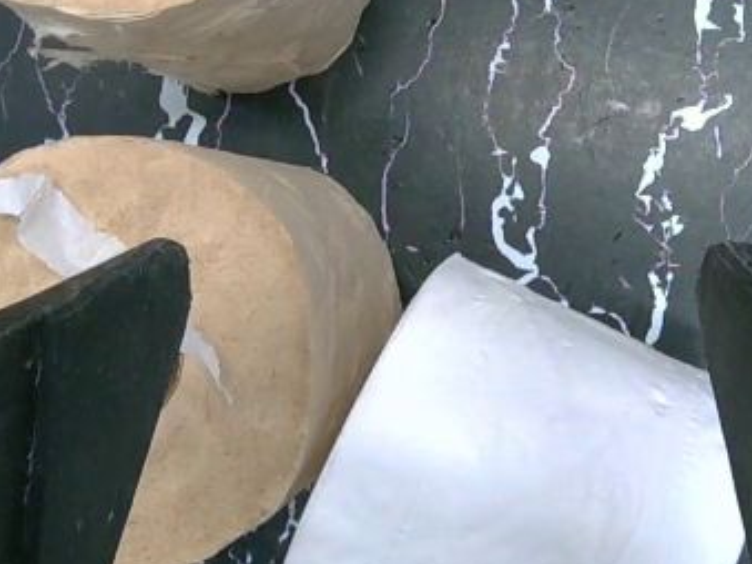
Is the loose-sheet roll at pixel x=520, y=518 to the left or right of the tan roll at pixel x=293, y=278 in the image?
right
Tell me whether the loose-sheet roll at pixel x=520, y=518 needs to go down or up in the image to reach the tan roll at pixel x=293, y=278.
up
